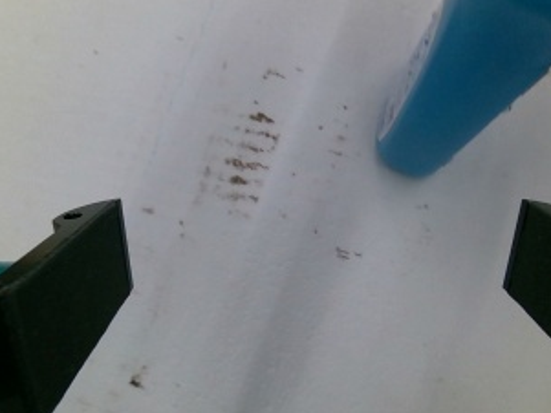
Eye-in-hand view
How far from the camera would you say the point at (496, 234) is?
The depth is 24.1 cm.

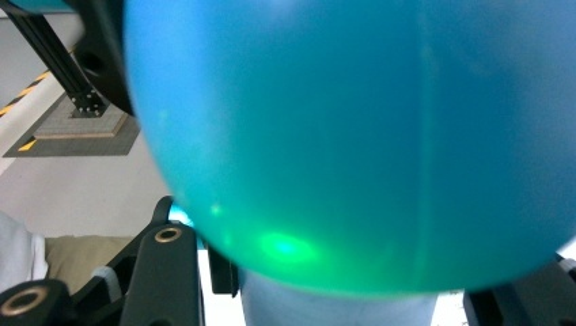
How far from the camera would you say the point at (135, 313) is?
The depth is 5.5 cm.

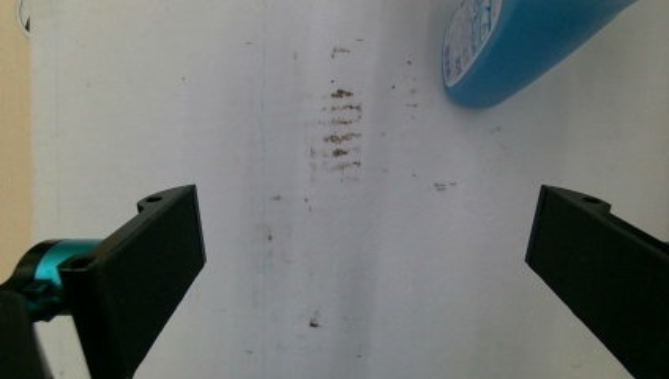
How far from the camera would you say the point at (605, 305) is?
The depth is 7.3 cm.

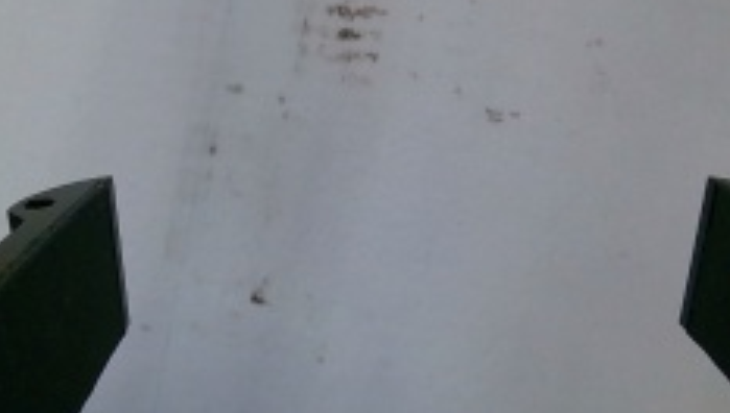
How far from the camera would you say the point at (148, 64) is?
The depth is 32.9 cm.

